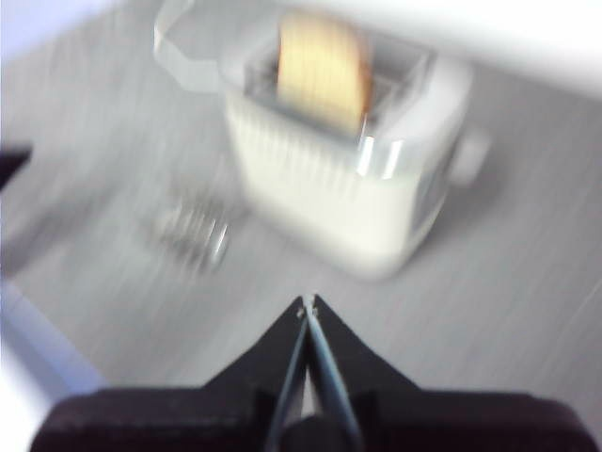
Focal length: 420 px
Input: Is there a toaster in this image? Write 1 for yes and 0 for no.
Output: 1
